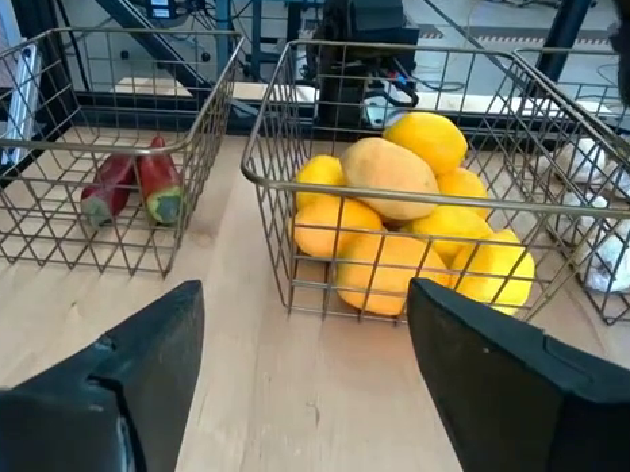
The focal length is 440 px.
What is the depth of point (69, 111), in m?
0.560
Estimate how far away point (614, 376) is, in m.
0.060
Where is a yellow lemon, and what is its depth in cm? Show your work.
Position in the image: (425, 131)
Opposite edges: (400, 117), (461, 160)
Apparent span = √((461 - 400)² + (160 - 117)²) = 75 px
True span ≈ 6.2 cm
Distance = focal length × true span / apparent span = 440 × 6.2 / 75 = 36.4 cm
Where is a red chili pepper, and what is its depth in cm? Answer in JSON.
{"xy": [157, 169], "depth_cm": 40.4}
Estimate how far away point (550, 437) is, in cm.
5.9
